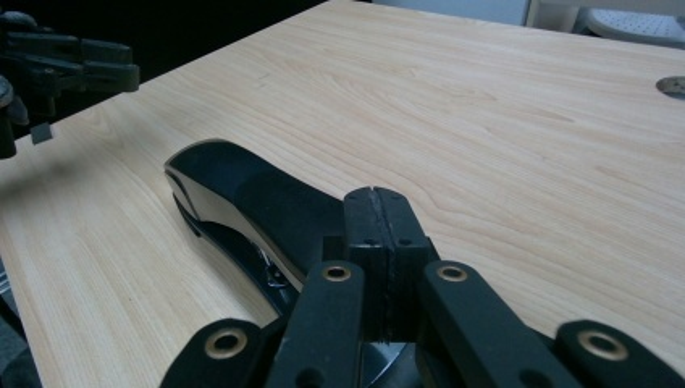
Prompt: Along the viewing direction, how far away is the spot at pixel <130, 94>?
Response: 474 mm, roughly.

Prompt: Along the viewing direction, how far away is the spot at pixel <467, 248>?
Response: 231 mm, roughly.

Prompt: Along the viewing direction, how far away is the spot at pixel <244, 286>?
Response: 231 mm, roughly.

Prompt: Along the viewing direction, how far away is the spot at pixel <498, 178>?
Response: 274 mm, roughly.

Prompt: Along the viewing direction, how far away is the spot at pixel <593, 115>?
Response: 314 mm, roughly.

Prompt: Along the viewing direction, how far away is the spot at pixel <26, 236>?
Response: 291 mm, roughly.

